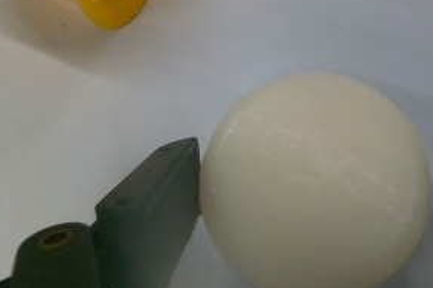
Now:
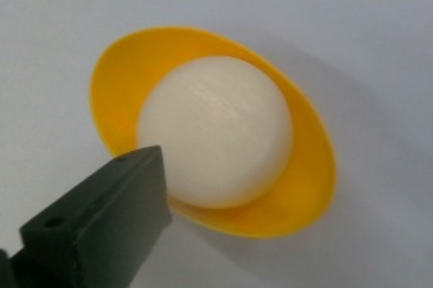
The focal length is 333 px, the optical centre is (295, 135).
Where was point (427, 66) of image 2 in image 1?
out of view
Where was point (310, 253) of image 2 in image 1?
[169, 47]
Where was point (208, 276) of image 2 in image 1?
[55, 89]
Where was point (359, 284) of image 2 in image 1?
[223, 66]
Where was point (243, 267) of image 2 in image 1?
[95, 73]
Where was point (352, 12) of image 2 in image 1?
out of view
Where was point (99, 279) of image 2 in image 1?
on the gripper
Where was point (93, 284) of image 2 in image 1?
on the gripper
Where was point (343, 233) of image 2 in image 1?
[207, 22]
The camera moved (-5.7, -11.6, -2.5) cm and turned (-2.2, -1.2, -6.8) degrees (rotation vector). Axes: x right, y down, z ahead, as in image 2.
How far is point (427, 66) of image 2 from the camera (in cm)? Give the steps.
Match in image 1: out of view, so can't triangulate
Depth by eye ≈ 20.2 cm
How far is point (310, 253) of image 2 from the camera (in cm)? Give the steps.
Match in image 1: (169, 47)
Lens distortion: small
Corrected for the turn = (169, 47) rotated by (2.2, 1.2, 6.8) degrees = (188, 20)
Shift in y = 20 - 253 = -233 px
Pixels from centre = 20 - 135 = -115 px
Depth = (focal length * move down - pixels from centre * move ahead) / shift = (333 * (-11.6) - (-115) * (-2.5)) / (-233) = (-3862.8 - 287.5) / (-233) = -4150.3 / (-233) = 17.8 cm
